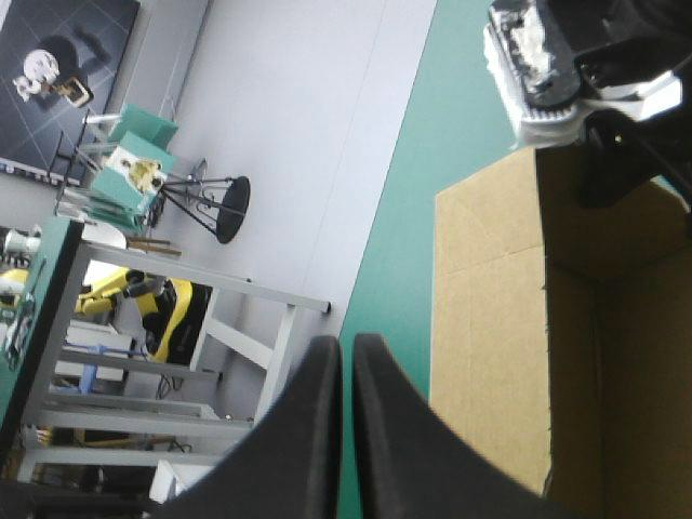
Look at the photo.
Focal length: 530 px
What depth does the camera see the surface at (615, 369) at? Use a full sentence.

In this image, the depth of the surface at (615, 369) is roughly 42 cm.

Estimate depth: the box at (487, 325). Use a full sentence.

The range from the camera to the box at (487, 325) is 31 cm.

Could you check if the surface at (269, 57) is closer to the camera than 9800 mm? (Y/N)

Y

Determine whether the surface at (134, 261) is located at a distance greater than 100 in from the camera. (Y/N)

N

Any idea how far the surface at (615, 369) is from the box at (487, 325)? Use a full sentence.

A string stretched from the surface at (615, 369) to the box at (487, 325) would measure 18 cm.

